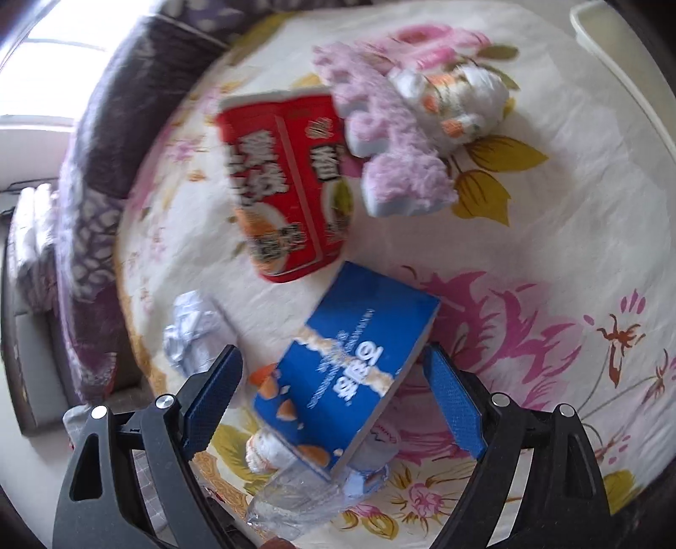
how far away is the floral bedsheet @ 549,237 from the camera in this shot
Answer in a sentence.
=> The estimated depth of the floral bedsheet @ 549,237 from the camera is 0.093 m.
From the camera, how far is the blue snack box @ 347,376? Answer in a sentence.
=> From the viewpoint of this photo, the blue snack box @ 347,376 is 0.108 m away.
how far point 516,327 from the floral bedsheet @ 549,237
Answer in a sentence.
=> The Euclidean distance from point 516,327 to the floral bedsheet @ 549,237 measures 0.048 m.
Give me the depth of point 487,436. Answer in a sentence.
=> Seen from the camera, point 487,436 lies at a depth of 0.058 m.
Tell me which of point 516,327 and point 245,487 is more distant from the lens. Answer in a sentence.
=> When point 516,327 and point 245,487 are compared by camera distance, the farther is point 245,487.
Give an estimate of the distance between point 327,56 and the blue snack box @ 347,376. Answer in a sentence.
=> The actual distance between point 327,56 and the blue snack box @ 347,376 is close to 0.169 m.
